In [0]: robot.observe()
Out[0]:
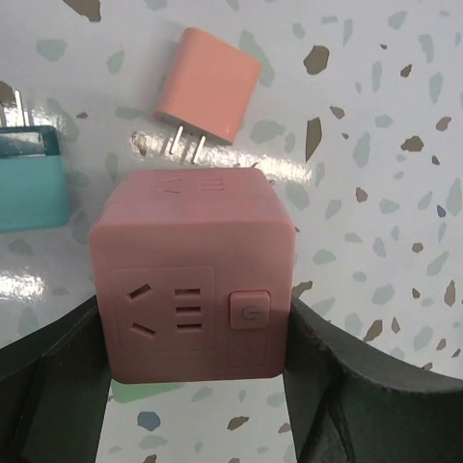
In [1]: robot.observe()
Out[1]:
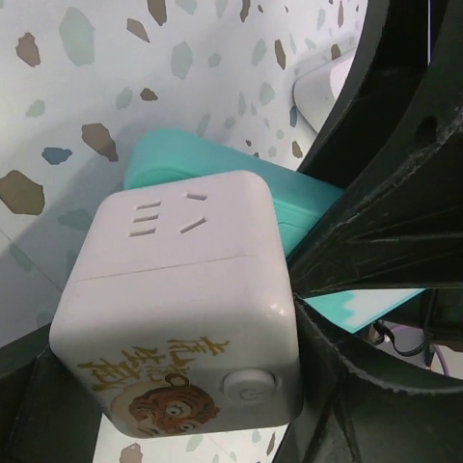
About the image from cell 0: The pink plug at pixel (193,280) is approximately 5.6 cm in width.
